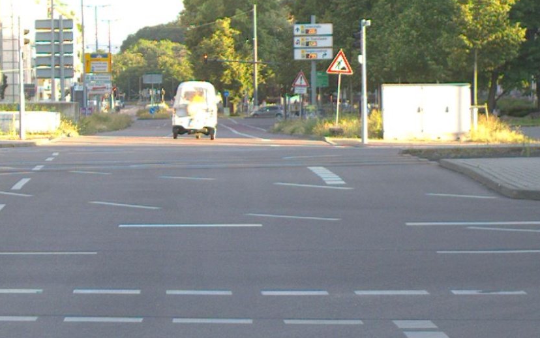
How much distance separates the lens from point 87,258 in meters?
19.1

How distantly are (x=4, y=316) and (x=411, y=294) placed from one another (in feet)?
10.6

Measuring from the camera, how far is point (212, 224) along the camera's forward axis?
23.1 meters

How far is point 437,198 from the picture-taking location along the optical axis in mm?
26933

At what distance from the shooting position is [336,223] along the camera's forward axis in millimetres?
23401

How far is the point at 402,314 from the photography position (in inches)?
602

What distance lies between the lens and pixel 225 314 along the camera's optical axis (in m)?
15.2

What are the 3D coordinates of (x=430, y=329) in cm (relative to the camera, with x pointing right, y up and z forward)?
(104, -103, 1448)

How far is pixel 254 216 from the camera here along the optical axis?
80.2 ft

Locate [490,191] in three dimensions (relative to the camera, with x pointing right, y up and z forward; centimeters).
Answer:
(276, -28, 2813)

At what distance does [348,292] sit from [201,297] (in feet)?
3.79

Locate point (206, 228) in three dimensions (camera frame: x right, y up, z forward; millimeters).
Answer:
(-647, -599, 22812)

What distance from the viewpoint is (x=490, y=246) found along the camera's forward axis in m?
20.5

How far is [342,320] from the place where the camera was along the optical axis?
15.0 meters
